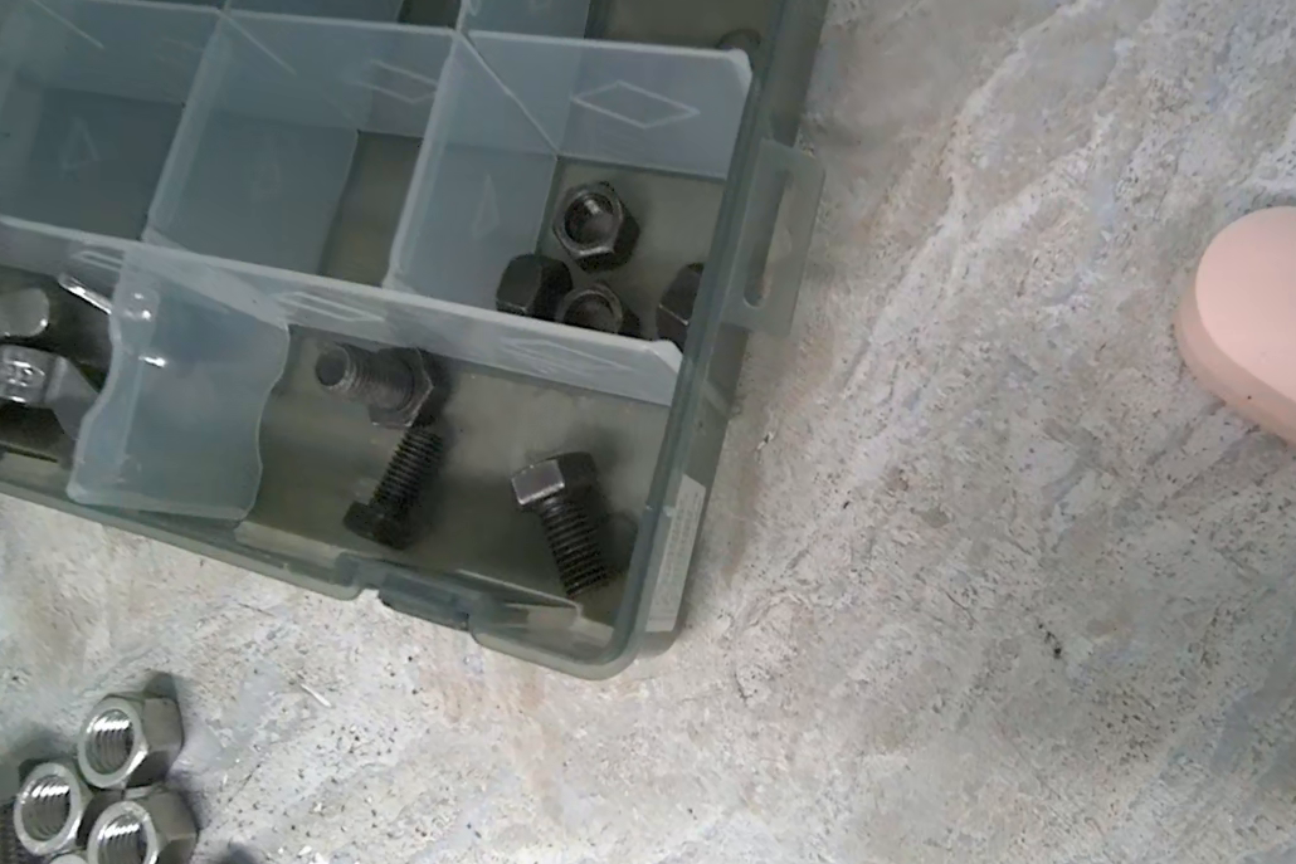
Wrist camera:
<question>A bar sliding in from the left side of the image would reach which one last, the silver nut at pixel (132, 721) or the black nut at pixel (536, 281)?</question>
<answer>The black nut.</answer>
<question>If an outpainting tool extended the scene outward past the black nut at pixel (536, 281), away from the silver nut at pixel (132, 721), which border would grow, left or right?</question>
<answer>Right.</answer>
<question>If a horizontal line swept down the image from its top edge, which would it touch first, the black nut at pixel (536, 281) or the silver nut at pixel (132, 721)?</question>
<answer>The black nut.</answer>
